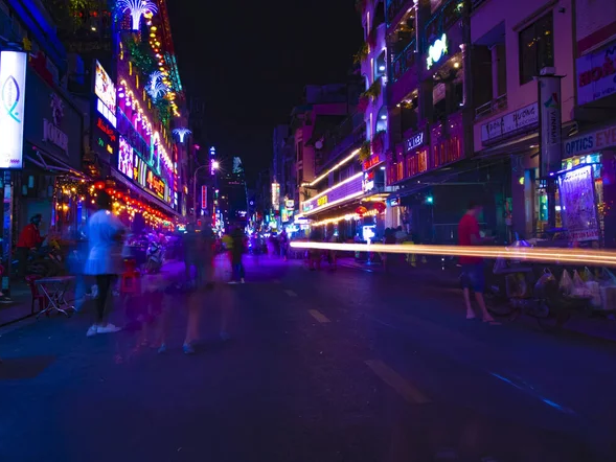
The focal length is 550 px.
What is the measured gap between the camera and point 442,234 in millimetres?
27053

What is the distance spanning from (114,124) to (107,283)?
2285 centimetres

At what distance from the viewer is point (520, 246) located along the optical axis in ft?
33.6

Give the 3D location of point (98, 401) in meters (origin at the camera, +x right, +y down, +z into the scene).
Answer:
(-1.95, 1.59, 5.16)

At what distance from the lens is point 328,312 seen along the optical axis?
1112cm

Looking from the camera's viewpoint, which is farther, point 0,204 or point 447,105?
point 447,105

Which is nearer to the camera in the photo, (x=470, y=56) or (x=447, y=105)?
(x=470, y=56)

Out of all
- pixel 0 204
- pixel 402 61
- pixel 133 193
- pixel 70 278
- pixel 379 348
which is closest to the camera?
pixel 379 348

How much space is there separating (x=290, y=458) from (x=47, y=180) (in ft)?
66.8

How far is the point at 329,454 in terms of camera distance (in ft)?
12.8

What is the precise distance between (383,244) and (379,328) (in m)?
17.4

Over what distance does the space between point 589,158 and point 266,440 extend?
13.5 meters

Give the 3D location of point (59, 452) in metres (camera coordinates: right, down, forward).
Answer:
(-1.78, 1.59, 3.98)

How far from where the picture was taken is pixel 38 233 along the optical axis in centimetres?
1581

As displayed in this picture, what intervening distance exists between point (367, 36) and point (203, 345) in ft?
108

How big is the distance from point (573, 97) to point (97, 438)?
48.4 ft

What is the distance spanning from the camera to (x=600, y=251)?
8590 mm

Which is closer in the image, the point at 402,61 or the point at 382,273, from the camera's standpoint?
the point at 382,273

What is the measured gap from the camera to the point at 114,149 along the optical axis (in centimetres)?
2913

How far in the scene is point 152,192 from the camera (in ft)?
141

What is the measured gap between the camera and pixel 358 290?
51.2 ft

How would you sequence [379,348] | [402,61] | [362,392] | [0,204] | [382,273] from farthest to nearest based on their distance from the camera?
[402,61], [382,273], [0,204], [379,348], [362,392]

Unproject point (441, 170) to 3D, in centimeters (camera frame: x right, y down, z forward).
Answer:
(573, -257, 2377)
